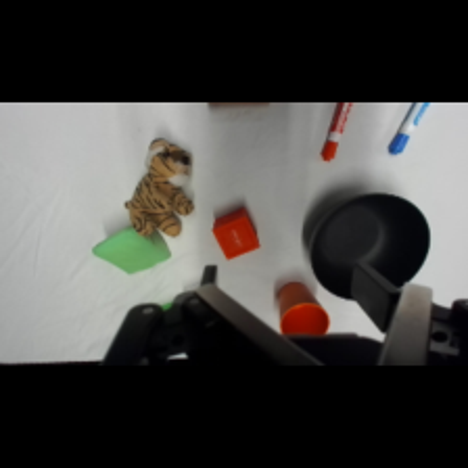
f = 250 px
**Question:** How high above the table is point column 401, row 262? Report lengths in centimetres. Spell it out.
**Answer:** Four centimetres.

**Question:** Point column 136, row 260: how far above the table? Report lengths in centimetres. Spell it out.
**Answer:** Three centimetres.

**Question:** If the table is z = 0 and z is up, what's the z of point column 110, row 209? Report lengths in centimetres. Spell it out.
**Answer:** Zero centimetres.

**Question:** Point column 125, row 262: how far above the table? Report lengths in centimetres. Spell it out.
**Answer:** Four centimetres.

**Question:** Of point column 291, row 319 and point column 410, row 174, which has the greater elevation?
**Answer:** Point column 291, row 319.

